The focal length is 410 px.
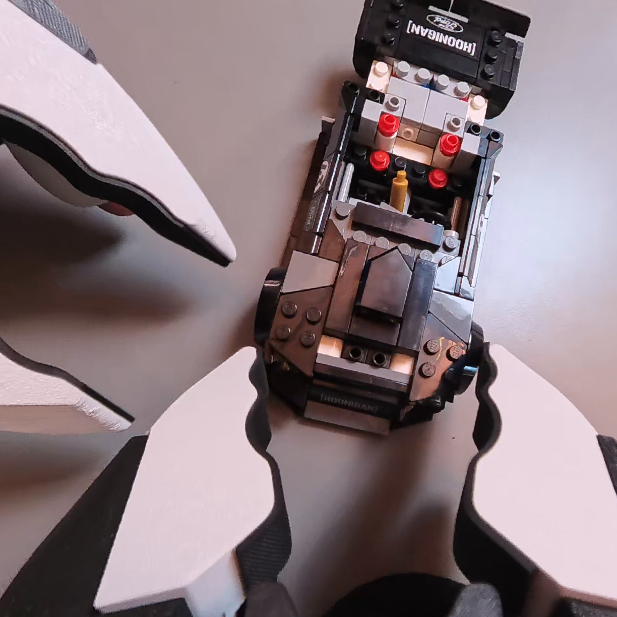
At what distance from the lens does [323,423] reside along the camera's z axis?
0.15 metres

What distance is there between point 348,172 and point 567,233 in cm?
10.3

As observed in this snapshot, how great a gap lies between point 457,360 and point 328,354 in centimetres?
4.4

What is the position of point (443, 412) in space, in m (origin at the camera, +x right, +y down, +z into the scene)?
(0.054, 0.042, 0.149)

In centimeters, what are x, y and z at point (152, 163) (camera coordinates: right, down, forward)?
(-3.9, -3.6, 12.4)

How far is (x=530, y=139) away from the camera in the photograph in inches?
7.46

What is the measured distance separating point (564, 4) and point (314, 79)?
139mm

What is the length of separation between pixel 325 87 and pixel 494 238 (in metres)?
0.10

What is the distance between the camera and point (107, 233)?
0.17m

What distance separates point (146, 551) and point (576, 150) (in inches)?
8.93

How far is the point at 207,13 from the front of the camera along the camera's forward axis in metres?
0.21

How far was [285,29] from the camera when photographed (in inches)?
8.08

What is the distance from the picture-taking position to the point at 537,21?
0.21m

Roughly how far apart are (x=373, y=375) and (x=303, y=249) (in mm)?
49

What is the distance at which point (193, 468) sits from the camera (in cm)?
8.2

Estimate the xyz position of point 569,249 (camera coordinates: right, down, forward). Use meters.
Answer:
(0.118, -0.026, 0.172)

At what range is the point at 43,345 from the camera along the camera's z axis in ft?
0.52

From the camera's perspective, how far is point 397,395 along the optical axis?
0.13 meters
